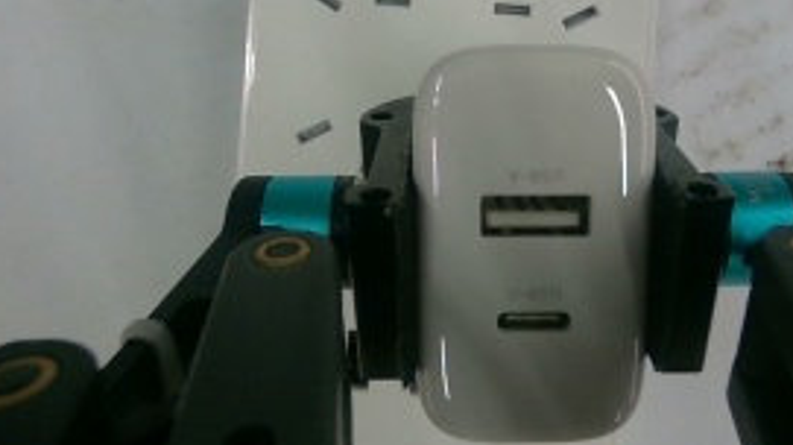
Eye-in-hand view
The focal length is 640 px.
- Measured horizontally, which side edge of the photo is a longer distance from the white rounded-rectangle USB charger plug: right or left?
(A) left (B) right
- A
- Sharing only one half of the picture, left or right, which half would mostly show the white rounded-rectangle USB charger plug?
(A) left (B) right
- B
